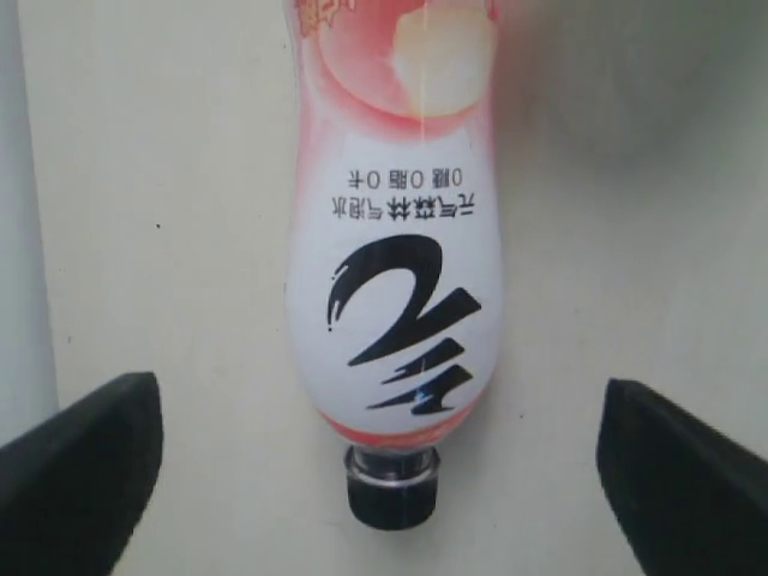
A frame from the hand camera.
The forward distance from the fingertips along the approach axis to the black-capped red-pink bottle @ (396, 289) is 4 cm.
